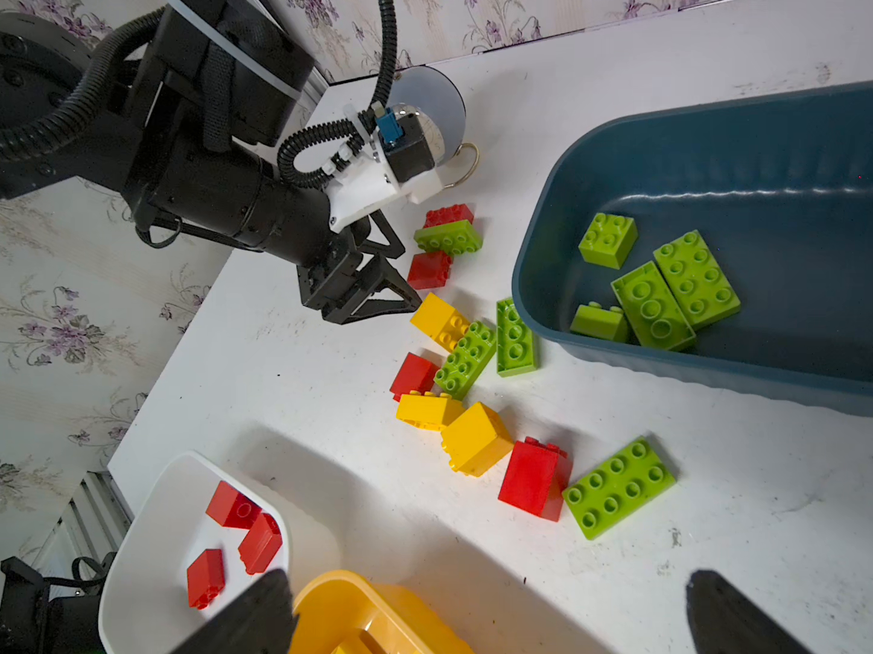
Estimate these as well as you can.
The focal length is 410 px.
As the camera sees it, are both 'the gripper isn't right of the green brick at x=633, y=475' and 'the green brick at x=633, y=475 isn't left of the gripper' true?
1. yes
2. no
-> 1
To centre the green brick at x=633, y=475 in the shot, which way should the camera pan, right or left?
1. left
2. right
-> 2
